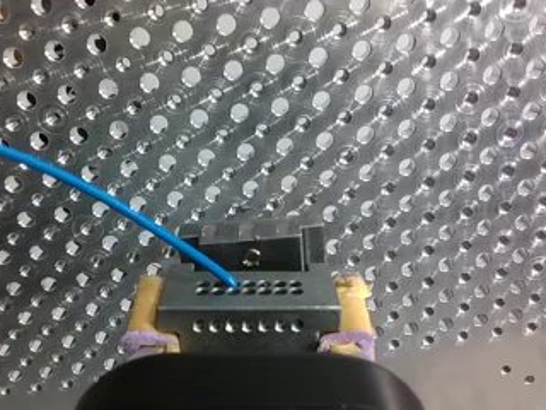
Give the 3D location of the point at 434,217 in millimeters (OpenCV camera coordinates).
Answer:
(85, 7, 277)

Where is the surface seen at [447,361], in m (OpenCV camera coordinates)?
(0.105, 0.094, 0.313)

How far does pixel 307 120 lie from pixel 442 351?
163 millimetres

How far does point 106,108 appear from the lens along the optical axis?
243mm

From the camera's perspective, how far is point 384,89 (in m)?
0.25

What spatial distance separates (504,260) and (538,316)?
0.150 feet

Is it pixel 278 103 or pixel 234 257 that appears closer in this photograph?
pixel 234 257

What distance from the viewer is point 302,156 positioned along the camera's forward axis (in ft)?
0.85

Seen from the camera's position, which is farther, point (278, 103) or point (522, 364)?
point (522, 364)

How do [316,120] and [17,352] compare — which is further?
[17,352]

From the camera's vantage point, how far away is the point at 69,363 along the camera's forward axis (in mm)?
299

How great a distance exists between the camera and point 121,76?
238 mm

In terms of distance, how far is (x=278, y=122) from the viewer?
253 mm

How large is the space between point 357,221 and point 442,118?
0.07 metres

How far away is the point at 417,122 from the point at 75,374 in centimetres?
24.1

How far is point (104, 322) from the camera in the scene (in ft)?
0.95

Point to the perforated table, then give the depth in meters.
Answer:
[434, 128], 0.259 meters

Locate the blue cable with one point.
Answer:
(55, 171)

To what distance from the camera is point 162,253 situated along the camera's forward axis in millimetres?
274
